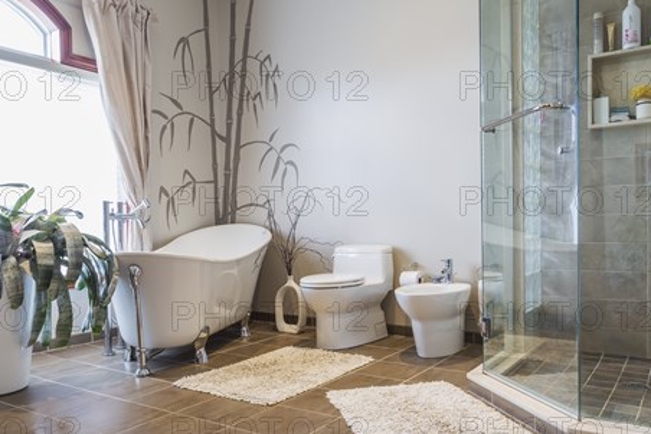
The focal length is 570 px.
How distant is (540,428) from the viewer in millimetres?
2134

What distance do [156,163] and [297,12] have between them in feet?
5.29

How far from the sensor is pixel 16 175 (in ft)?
11.6

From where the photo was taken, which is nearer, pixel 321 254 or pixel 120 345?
pixel 120 345

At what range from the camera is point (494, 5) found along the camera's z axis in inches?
125

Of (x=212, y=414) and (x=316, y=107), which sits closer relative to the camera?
(x=212, y=414)

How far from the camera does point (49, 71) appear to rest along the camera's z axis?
148 inches

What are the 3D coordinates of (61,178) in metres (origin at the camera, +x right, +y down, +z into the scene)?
(-1.78, -0.26, 3.79)

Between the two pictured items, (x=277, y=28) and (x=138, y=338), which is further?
(x=277, y=28)

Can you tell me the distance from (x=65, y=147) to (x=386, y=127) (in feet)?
7.26

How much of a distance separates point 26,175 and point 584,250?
11.4ft

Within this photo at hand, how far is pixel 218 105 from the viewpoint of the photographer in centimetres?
490

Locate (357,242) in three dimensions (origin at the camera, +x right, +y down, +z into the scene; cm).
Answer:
(24, 19, 413)

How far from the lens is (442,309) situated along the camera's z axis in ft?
10.7

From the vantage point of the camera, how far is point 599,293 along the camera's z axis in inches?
131

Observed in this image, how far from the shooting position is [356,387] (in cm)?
277

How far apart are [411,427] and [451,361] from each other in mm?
1094

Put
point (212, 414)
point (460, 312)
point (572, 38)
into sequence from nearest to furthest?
point (212, 414)
point (572, 38)
point (460, 312)

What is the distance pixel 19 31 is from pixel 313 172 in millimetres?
2193

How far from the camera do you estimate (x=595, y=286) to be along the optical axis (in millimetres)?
3354

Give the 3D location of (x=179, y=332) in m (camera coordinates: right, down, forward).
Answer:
(-0.83, 0.66, 3.18)

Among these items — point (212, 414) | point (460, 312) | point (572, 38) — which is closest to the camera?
point (212, 414)

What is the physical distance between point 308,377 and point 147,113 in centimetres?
239
